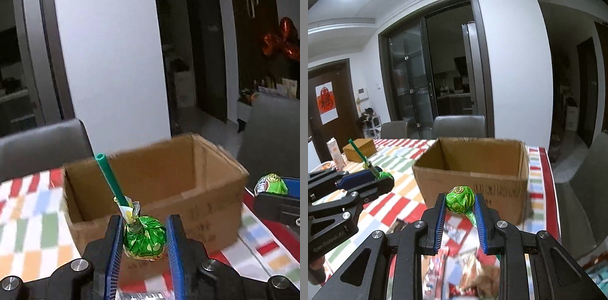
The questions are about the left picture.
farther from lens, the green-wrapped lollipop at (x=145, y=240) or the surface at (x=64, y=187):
The surface at (x=64, y=187).
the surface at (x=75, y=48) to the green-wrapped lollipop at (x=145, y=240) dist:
53 in.
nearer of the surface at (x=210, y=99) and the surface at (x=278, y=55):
The surface at (x=278, y=55).
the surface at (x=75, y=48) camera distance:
47 in.
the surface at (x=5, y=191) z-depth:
23 in.
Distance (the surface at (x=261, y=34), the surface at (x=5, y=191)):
107 in.
